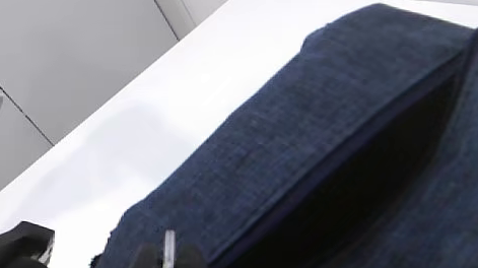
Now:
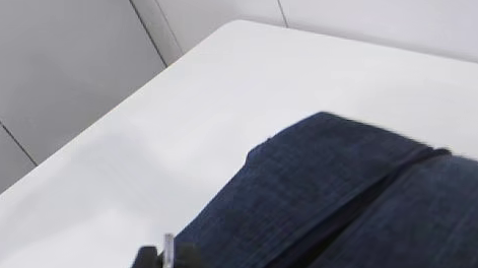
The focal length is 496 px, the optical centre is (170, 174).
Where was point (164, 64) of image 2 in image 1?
[177, 38]
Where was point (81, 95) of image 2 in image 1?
[98, 78]
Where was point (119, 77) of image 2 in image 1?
[134, 58]
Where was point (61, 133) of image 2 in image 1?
[80, 117]
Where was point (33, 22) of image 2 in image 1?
[47, 7]
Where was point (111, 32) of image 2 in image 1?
[124, 13]
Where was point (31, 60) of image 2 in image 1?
[47, 45]
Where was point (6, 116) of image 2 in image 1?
[25, 103]
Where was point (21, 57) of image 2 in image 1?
[37, 42]
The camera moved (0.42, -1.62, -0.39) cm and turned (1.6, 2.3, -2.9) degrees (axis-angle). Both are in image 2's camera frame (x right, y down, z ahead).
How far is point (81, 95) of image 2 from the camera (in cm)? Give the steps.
Same point in image 1: (98, 78)
Lens distortion: small
With the camera's turn undone = (98, 78) rotated by (-1.6, -2.3, 2.9) degrees = (83, 88)
Disparity in y = 88 - 95 = -7 px, too small to triangulate
Depth ≈ 116.3 cm
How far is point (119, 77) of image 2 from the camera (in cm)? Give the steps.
Same point in image 1: (134, 58)
Lens distortion: small
With the camera's turn undone = (134, 58) rotated by (-1.6, -2.3, 2.9) degrees = (120, 70)
Disparity in y = 70 - 77 = -7 px, too small to triangulate
Depth ≈ 119.1 cm
